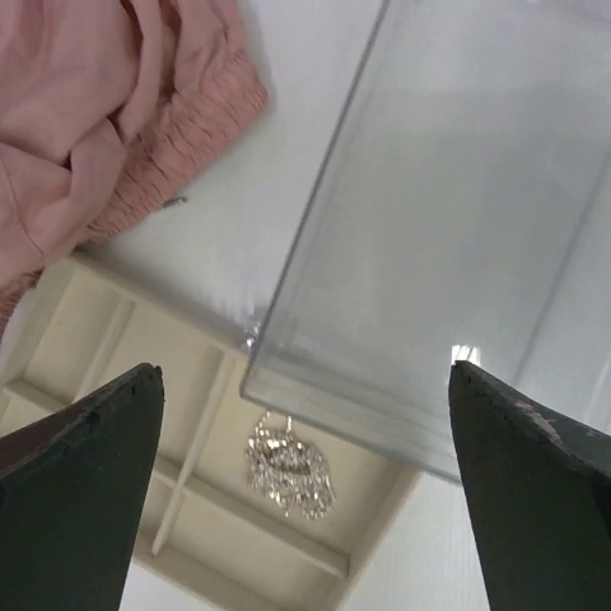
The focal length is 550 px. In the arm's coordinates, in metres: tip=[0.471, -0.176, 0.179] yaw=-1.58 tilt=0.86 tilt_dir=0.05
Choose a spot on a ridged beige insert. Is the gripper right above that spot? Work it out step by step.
Ridged beige insert: at (259, 560)
Where the gripper would land: (325, 333)
Gap right in the image ≈ -0.039 m
Gap up in the image ≈ -0.132 m
Image right, in the arm's axes = (cos(yaw), sin(yaw)) = (cos(-1.58), sin(-1.58)) = (-0.009, -1.000)
Image up, in the arm's axes = (-sin(yaw), cos(yaw)) = (1.000, -0.009)
Move = gap right × image right + gap up × image up = -0.039 × (-0.009, -1.000) + (-0.132) × (1.000, -0.009) = (-0.132, 0.040) m
New position = tip + move = (0.471, -0.176) + (-0.132, 0.040) = (0.339, -0.136) m
Distance to move = √((-0.132)² + 0.040²) = 0.138 m
Lined up (within 0.02 m)? 0.138 ≥ 0.02, so no
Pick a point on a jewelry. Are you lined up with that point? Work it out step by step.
Jewelry: at (288, 465)
Where the gripper would land: (325, 333)
Gap right in the image ≈ -0.021 m
Gap up in the image ≈ -0.075 m
Image right, in the arm's axes = (cos(yaw), sin(yaw)) = (cos(-1.58), sin(-1.58)) = (-0.009, -1.000)
Image up, in the arm's axes = (-sin(yaw), cos(yaw)) = (1.000, -0.009)
Move = gap right × image right + gap up × image up = -0.021 × (-0.009, -1.000) + (-0.075) × (1.000, -0.009) = (-0.075, 0.022) m
New position = tip + move = (0.471, -0.176) + (-0.075, 0.022) = (0.396, -0.154) m
Distance to move = √((-0.075)² + 0.022²) = 0.078 m
Lined up (within 0.02 m)? 0.078 ≥ 0.02, so no
